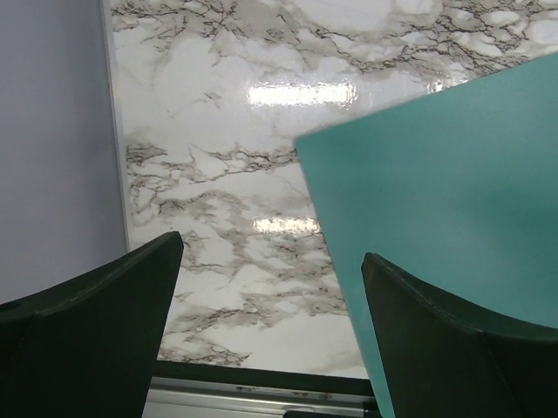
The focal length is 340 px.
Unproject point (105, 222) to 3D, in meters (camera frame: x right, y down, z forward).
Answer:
(-0.173, 0.009, 0.335)

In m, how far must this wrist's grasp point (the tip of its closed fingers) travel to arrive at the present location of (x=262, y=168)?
0.169

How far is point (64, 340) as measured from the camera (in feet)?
0.235

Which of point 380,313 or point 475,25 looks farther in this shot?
point 475,25

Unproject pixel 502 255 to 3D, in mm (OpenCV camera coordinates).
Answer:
(198, 38, 303)

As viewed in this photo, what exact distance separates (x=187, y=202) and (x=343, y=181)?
14.8 cm

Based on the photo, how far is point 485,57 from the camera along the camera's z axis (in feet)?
0.863

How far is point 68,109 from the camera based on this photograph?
0.925ft

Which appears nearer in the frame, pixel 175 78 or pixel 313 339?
pixel 175 78

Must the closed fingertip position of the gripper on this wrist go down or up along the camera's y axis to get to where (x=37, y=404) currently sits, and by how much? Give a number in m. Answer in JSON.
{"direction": "down", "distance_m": 0.019}

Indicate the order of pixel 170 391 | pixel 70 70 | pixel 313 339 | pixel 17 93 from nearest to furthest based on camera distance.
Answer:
pixel 17 93 → pixel 70 70 → pixel 313 339 → pixel 170 391

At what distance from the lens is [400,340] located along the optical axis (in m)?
0.101

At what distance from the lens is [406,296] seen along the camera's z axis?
0.316 ft

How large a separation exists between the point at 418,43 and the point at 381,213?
14.1 centimetres

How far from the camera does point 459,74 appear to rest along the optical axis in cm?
26.8

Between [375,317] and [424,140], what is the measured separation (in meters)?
0.204

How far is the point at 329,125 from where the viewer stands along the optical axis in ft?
0.954

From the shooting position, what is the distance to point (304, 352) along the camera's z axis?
1.161 feet

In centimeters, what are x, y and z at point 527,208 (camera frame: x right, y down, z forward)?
(21.1, -0.4, 28.9)

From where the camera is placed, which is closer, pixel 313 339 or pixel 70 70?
pixel 70 70

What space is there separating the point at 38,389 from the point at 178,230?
0.900ft

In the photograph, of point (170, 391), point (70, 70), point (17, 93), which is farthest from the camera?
point (170, 391)

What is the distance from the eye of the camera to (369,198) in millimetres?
303

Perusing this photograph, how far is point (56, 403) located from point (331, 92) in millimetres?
270

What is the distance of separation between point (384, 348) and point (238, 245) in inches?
8.92

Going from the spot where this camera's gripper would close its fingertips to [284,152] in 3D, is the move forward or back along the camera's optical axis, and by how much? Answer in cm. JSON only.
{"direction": "forward", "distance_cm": 15.2}

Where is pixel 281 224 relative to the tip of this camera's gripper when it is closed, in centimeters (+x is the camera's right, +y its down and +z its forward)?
(0.6, -0.8, 17.0)
